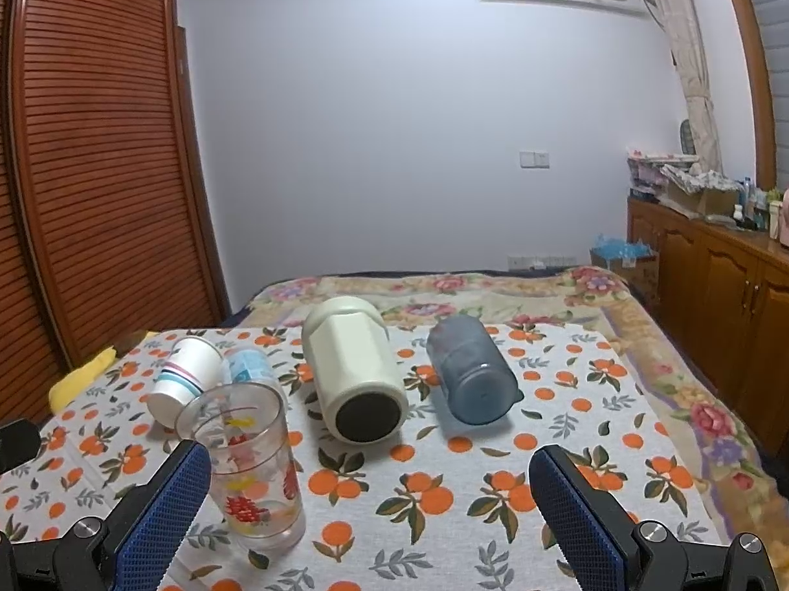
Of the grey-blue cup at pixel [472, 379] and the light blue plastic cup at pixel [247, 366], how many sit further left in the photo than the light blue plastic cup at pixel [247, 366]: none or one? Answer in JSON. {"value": "none"}
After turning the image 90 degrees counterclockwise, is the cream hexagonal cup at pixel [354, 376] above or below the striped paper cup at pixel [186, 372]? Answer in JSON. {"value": "above"}
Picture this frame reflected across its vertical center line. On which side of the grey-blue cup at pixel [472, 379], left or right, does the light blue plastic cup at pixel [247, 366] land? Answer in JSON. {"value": "right"}
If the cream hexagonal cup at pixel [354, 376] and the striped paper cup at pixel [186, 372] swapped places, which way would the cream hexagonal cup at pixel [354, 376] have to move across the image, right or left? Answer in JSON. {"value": "left"}
